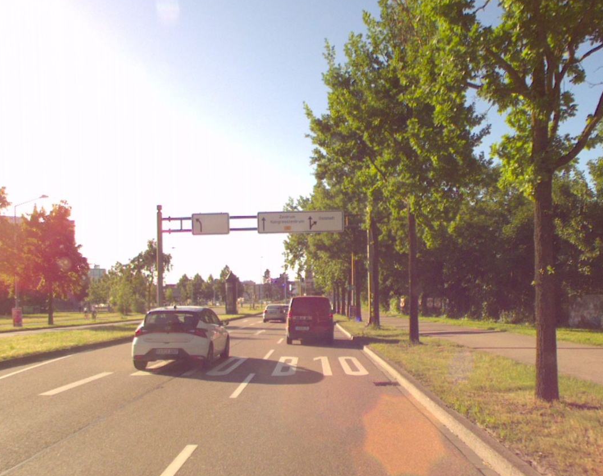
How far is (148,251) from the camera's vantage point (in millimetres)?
76359

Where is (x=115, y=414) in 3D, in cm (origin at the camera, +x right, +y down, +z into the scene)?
(-251, 235, 723)

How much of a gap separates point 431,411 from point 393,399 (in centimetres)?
99

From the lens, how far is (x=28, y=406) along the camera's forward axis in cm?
781

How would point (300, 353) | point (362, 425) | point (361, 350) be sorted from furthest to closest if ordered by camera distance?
point (361, 350) > point (300, 353) > point (362, 425)

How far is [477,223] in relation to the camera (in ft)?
115

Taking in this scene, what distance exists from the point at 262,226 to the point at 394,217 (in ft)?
33.9

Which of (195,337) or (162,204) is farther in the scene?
(162,204)

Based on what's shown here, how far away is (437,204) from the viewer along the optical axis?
15622 millimetres

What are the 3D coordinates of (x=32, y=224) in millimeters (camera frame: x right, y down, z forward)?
(-23302, -1075, 48446)

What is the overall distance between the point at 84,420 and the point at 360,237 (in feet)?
103

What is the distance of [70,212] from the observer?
4870 centimetres

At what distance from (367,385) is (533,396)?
3092mm

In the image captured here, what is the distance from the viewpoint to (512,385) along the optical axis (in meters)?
8.62

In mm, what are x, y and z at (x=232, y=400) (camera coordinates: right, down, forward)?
(-1056, 2465, 8257)

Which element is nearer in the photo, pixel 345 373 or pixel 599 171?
pixel 345 373

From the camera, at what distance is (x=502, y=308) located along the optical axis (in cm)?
3568

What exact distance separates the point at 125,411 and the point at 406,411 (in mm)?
3890

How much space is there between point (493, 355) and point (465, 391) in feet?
17.9

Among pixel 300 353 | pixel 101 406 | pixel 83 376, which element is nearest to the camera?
pixel 101 406

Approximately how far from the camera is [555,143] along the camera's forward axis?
738 cm

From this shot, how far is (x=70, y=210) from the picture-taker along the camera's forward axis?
4965 centimetres

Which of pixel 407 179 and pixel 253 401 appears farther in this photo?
pixel 407 179
